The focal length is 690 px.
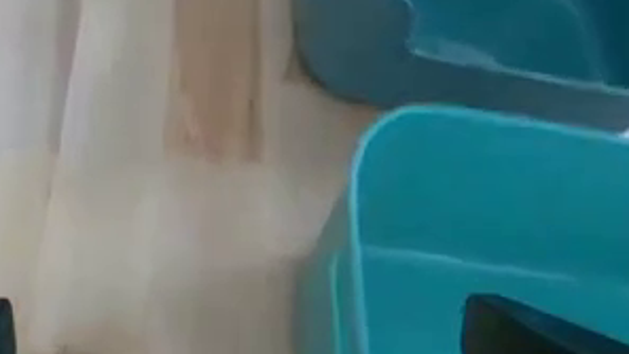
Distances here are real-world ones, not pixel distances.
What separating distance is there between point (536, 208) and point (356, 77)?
9.4 centimetres

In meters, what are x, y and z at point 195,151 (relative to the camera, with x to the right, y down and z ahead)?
(-0.051, -0.011, 0.294)

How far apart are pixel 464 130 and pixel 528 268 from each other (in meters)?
0.100

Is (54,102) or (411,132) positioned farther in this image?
(54,102)

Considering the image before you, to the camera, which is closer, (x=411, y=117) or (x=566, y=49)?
(x=411, y=117)

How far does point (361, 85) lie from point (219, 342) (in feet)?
0.448

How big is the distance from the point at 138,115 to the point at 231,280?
83 mm

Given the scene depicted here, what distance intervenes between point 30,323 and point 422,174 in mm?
152

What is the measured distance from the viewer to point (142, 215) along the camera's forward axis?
269mm

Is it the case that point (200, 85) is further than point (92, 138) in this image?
Yes

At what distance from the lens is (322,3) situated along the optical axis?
30.9cm

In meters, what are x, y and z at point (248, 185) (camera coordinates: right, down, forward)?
(-0.029, 0.004, 0.296)

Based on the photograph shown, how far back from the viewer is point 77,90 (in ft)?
0.940

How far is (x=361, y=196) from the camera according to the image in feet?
0.860

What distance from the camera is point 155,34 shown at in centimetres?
31.8

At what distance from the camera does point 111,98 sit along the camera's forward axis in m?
0.291

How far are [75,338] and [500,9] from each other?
301 mm

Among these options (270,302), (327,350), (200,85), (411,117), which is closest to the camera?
(327,350)

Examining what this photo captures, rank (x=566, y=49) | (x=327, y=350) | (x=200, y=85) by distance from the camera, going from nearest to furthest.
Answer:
(x=327, y=350) → (x=200, y=85) → (x=566, y=49)

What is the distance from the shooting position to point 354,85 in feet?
1.072

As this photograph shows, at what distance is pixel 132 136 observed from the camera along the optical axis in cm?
28.5

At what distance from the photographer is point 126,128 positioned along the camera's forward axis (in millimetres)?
286

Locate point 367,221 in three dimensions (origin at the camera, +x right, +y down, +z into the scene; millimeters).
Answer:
(20, 18, 280)
